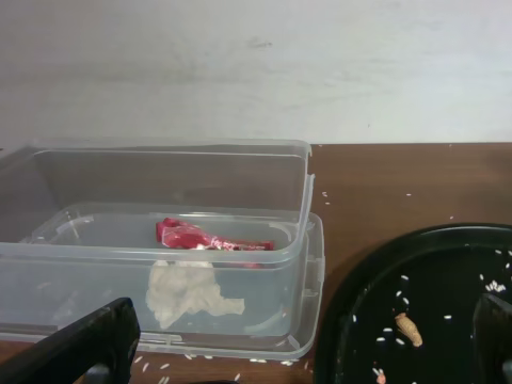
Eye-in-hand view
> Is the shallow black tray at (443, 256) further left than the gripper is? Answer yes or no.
No
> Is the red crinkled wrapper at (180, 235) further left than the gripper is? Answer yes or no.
Yes
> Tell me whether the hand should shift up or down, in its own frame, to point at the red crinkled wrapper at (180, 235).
down
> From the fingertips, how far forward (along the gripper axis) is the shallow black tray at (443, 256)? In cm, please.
22.7
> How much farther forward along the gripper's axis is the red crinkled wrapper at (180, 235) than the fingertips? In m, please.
0.235
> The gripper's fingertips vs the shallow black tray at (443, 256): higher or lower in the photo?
Lower
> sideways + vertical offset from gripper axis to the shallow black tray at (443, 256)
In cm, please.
right 14.3, down 14.9
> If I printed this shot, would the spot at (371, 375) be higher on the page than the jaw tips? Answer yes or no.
No
